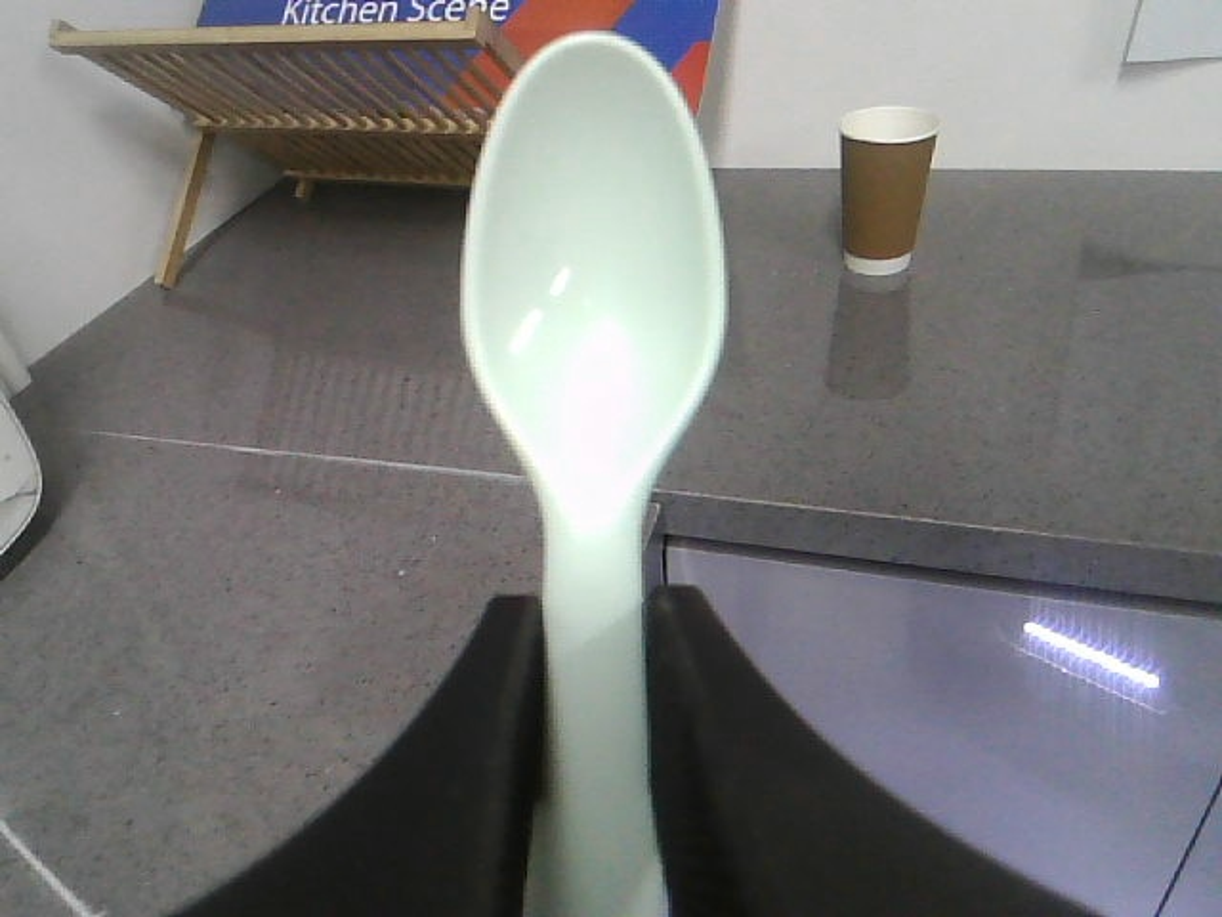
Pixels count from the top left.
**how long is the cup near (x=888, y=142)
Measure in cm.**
Approximately 14.8 cm.

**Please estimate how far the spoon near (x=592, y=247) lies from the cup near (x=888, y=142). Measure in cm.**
The distance is about 68.1 cm.

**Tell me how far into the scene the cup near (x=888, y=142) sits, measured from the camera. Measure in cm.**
That's 78.2 cm.

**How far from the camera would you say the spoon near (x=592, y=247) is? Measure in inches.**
Roughly 7.0 in from the viewpoint.

